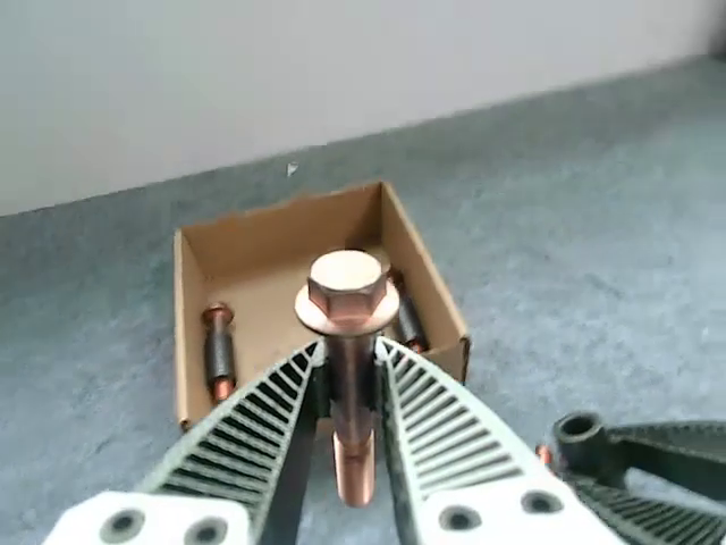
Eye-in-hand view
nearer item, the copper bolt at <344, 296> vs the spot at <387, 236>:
The copper bolt at <344, 296>
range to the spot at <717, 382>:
29.4 cm
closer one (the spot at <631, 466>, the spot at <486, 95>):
The spot at <631, 466>
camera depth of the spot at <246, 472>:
8.6 cm
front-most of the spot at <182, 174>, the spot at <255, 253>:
The spot at <255, 253>
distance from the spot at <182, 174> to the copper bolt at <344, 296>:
42.1 cm
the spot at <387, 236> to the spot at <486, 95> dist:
22.9 cm
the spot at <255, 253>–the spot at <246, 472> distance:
29.9 cm
